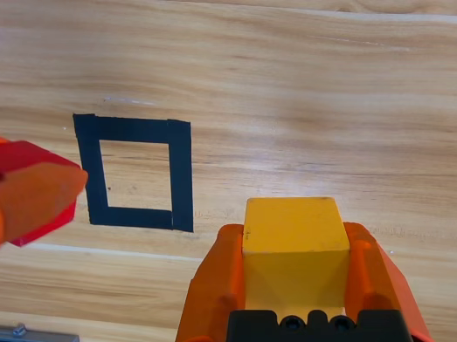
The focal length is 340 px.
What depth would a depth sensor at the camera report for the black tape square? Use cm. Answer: 29.3cm.
